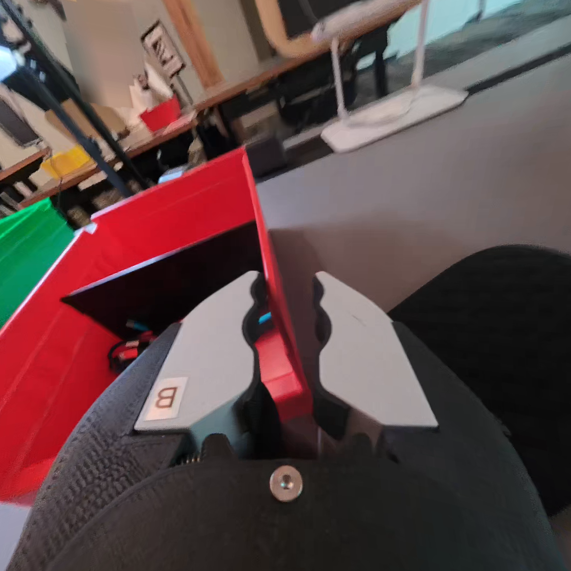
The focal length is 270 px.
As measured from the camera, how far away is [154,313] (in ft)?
0.914

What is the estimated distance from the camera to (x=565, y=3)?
2909 mm

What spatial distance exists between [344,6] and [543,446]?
0.548 meters

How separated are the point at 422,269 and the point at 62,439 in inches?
12.62

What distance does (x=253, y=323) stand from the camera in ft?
0.354

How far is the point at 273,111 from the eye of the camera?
4164 mm

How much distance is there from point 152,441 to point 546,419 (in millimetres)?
172

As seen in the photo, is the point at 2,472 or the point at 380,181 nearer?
the point at 2,472

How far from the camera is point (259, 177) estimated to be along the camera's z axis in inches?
21.42

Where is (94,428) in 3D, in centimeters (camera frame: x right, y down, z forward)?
(-4.5, 3.4, 6.4)

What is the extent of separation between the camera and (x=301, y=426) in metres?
0.180

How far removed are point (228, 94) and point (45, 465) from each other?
170.4 cm

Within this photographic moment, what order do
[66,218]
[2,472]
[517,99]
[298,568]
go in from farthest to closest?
1. [66,218]
2. [517,99]
3. [2,472]
4. [298,568]

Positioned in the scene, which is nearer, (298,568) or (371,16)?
(298,568)

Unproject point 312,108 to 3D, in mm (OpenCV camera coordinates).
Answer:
(155, -993, 1571)

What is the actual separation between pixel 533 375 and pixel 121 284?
304 millimetres

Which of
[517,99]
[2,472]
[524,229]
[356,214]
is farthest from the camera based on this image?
[517,99]

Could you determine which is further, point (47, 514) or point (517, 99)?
point (517, 99)

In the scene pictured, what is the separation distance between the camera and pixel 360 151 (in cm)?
46.8

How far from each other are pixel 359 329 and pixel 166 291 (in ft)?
0.711

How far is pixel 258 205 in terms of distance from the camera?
8.20 inches

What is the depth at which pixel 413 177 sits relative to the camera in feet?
1.160

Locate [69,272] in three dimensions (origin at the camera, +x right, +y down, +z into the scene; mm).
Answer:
(-217, -13, 278)
